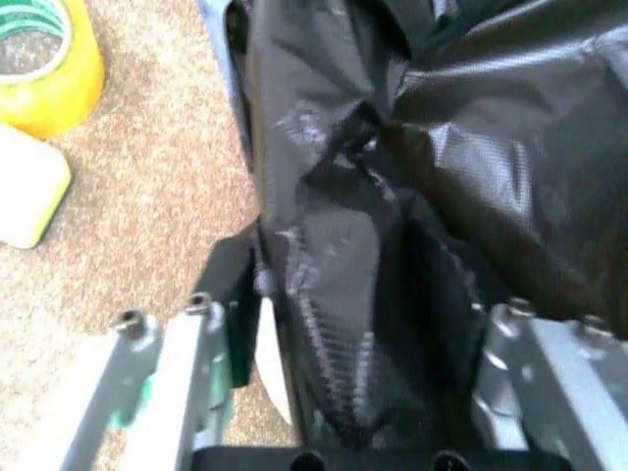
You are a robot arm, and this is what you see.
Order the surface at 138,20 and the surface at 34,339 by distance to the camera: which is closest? The surface at 34,339 is closest.
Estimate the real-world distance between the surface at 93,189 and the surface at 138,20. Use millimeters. Somewhere around 164 millimetres.
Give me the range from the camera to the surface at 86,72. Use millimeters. Roughly 309 millimetres.
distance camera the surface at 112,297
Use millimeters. Estimated at 294 millimetres.
